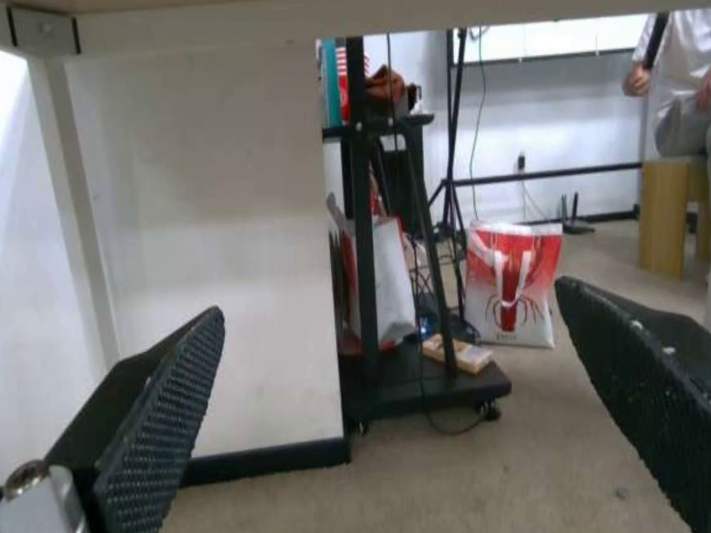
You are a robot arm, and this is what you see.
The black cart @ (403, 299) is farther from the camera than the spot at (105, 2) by 53.6cm.
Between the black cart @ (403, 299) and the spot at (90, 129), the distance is 77.2cm.
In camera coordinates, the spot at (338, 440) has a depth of 90.2cm.
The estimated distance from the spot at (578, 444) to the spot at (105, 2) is 109.6cm.
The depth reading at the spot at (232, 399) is 86.6cm.
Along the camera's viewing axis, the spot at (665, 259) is 186.1cm out.
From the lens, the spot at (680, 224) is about 179.4cm away.
